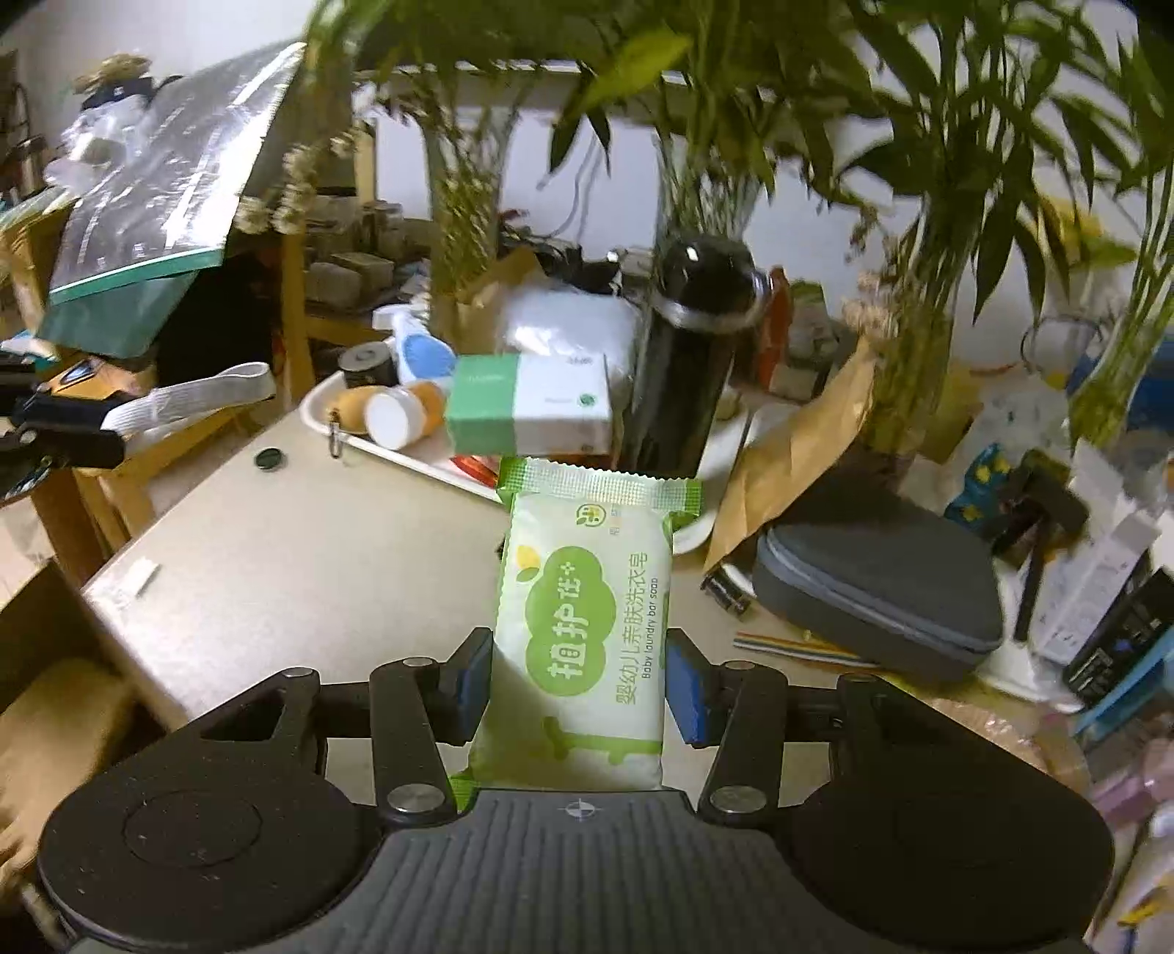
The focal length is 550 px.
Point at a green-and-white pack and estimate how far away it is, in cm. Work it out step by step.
Location: (577, 690)
Edge pixels: (497, 621), (664, 638)
Size in the image = √((664 - 497)² + (638 - 621)²) = 168 px
True size ≈ 4.3 cm
Distance = focal length · true size / size in the image = 550 · 4.3 / 168 = 14.1 cm
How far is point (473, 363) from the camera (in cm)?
46.3
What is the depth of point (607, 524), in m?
0.151
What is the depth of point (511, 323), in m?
0.541
